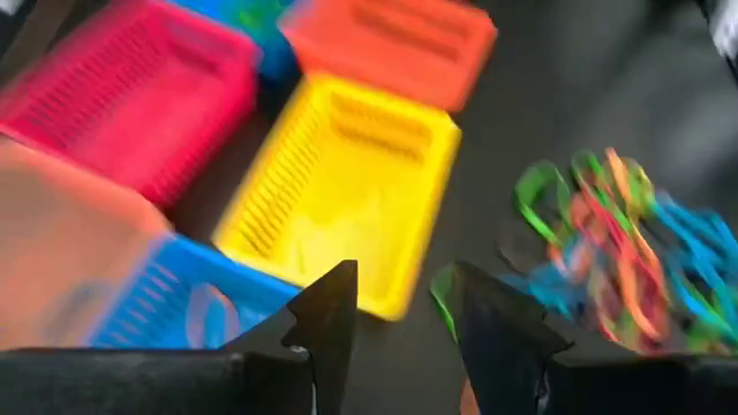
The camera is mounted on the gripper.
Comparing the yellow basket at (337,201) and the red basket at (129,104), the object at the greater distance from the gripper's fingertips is the red basket.
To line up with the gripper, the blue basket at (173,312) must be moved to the right in this image.
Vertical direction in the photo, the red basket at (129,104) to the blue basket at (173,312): down.
